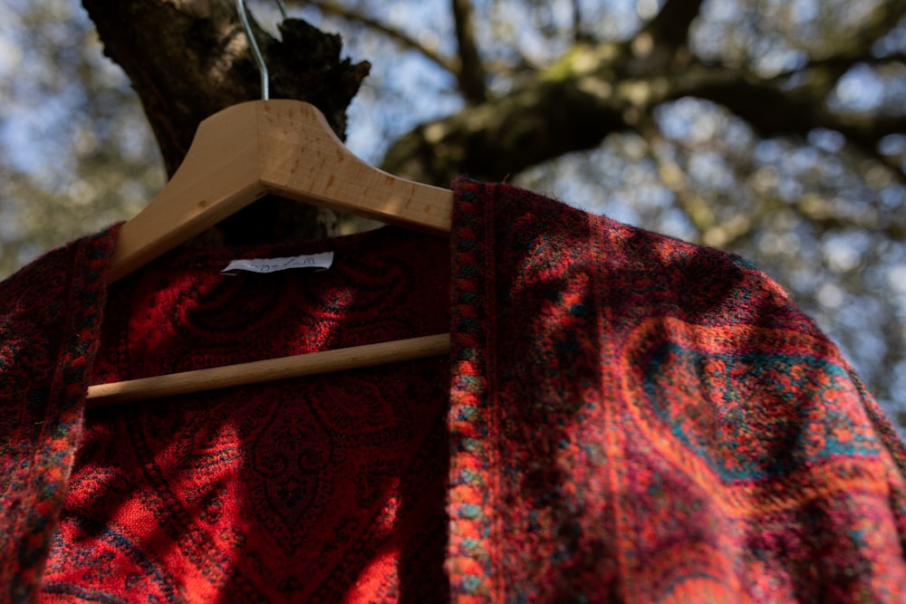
The camera sees the wooden hanger near (245, 178) at a depth of 56.8 centimetres.
Of point (222, 21) and point (775, 363), the one nearer the lens is point (775, 363).
Comparing point (201, 81) and point (808, 374), the more distant object is point (201, 81).
From the wooden hanger near (245, 178) to the white clothing tag near (281, 263) it is 5.7 centimetres.
